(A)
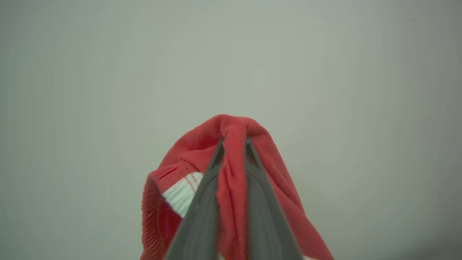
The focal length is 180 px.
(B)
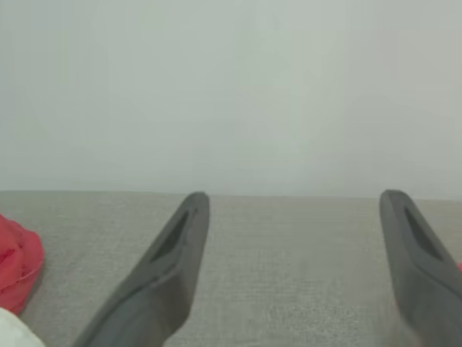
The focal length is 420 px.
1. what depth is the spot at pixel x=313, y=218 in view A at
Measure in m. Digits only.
0.483
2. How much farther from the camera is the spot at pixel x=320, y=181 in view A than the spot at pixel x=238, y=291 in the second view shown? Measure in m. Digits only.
0.215
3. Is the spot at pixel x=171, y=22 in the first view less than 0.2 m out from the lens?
nope
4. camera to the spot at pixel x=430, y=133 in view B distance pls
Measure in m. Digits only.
0.515
